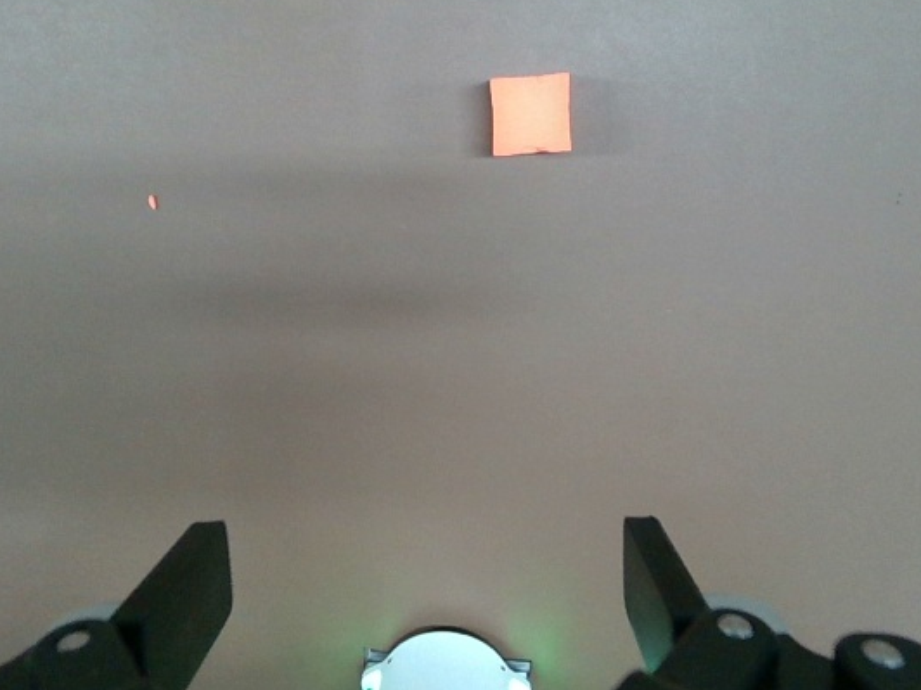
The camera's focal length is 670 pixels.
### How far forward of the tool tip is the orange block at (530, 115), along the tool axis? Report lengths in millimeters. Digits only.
384

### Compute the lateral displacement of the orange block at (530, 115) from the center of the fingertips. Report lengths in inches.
right: 2.4

